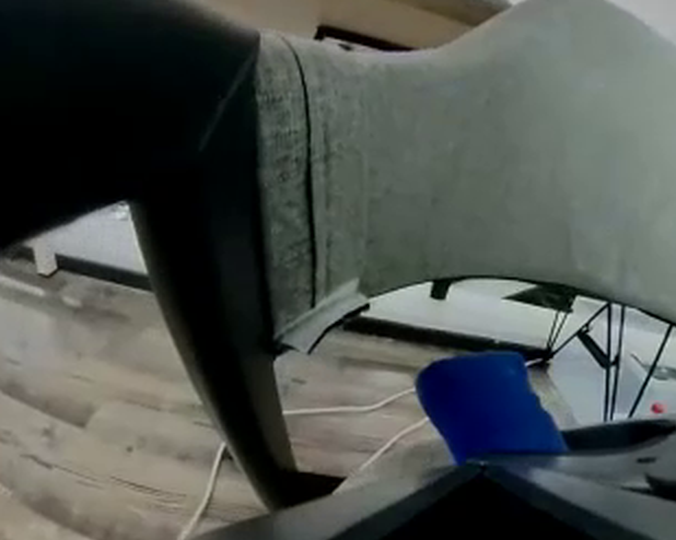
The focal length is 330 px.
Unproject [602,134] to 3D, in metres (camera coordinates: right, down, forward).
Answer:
(0.197, -0.118, 0.198)

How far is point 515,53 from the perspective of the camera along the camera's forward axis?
7.01 inches

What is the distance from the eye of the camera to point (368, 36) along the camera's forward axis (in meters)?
0.355

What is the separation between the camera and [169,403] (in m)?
0.723

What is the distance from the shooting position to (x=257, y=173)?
9.6 cm

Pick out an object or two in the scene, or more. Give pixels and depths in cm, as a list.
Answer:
- cloth (488, 403): 14.0 cm
- backrest (513, 165): 20.3 cm

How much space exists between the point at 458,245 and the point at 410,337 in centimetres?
82.9

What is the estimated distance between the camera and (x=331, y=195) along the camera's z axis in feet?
0.409

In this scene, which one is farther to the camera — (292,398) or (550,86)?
(292,398)

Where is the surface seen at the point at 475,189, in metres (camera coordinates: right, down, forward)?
(0.085, -0.055, 0.200)

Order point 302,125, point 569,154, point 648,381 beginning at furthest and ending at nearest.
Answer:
point 648,381, point 569,154, point 302,125

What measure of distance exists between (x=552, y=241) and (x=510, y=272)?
4.6cm

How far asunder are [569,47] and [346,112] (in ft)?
0.662

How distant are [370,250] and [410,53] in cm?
9.9

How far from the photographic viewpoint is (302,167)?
0.109 meters

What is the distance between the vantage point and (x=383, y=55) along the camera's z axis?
0.133 m

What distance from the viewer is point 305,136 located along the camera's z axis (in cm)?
10.4

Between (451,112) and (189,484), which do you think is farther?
(189,484)
